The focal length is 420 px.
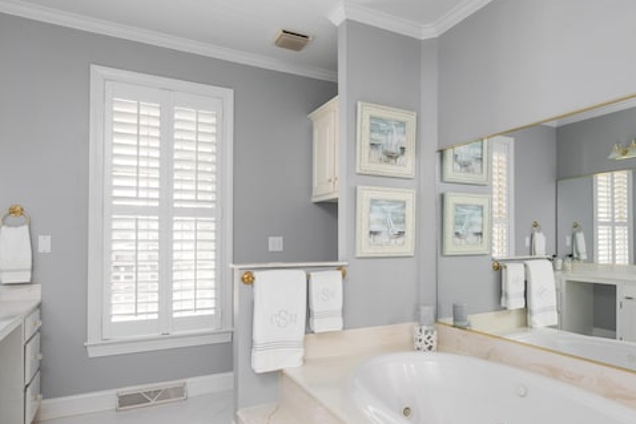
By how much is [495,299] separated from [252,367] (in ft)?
4.91

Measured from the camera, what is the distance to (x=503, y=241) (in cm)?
246

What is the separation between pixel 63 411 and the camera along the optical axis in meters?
2.83

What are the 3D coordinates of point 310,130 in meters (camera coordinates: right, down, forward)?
(-0.05, -0.68, 3.61)

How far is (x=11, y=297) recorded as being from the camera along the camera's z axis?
2.73m

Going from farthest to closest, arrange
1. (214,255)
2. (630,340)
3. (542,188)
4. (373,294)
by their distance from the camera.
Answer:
(214,255) > (373,294) > (542,188) > (630,340)

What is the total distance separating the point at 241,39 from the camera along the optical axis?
3.18 meters

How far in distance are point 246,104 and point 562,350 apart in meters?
2.75

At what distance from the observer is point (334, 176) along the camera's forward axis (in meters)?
3.08

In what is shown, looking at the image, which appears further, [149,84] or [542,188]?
[149,84]

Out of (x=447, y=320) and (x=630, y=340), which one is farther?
(x=447, y=320)

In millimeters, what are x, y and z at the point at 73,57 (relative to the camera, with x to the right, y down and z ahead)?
(-1595, -1007, 2978)

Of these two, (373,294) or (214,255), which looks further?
(214,255)

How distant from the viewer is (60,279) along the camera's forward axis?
2851 mm

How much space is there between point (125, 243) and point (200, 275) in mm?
540

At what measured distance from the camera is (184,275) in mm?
3109

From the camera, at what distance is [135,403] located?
9.74ft

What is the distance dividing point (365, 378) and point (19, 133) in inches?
102

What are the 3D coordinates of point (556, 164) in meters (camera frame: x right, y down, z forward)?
(1.27, -0.25, 2.17)

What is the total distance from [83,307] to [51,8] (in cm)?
193

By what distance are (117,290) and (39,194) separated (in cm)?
77

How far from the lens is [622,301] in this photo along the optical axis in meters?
1.80

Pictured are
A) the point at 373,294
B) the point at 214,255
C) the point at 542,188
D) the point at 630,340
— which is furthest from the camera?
the point at 214,255
